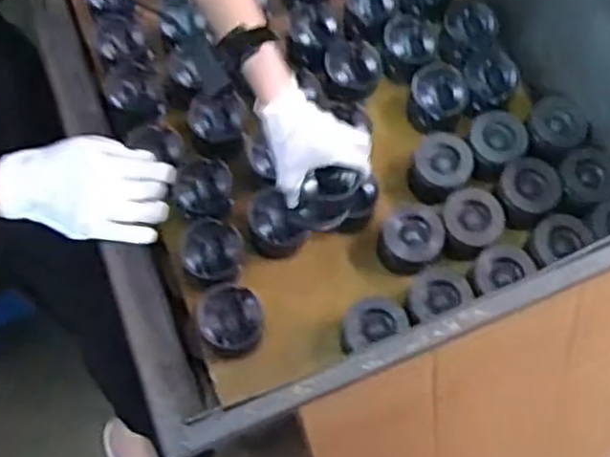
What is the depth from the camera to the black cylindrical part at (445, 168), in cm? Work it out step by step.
Edge pixels: (439, 132), (439, 203)
True span across the line of sight ≈ 11.4 cm
Span in pixels = 203 − 132 = 71 px
Focal length ≈ 730 px
Depth = focal length × true span / span in pixels = 730 × 11.4 / 71 = 117.2 cm
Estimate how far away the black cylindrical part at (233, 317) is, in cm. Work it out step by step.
Edge pixels: (229, 284), (229, 359)
True span across the line of sight ≈ 11.0 cm
Span in pixels = 359 − 284 = 75 px
Depth = focal length × true span / span in pixels = 730 × 11.0 / 75 = 107.1 cm
